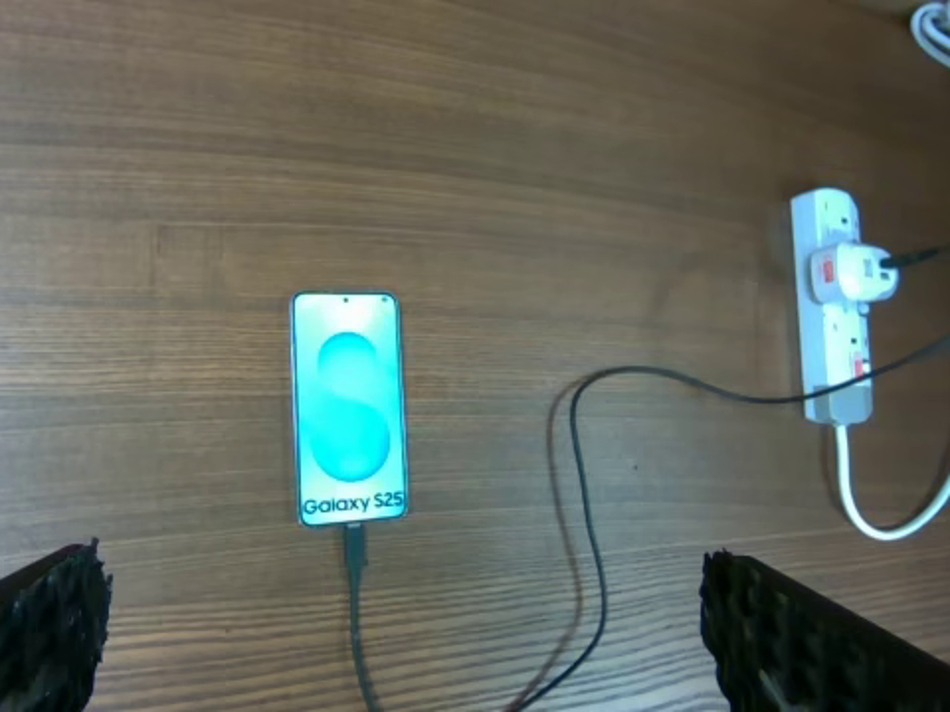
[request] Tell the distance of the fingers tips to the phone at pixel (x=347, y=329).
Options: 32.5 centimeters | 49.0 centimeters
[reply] 32.5 centimeters
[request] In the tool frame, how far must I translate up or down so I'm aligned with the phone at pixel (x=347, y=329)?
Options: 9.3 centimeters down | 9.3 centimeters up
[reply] 9.3 centimeters down
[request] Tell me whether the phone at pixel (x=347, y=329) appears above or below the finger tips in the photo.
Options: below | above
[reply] above
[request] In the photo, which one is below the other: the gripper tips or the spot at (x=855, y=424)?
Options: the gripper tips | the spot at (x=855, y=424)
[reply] the gripper tips
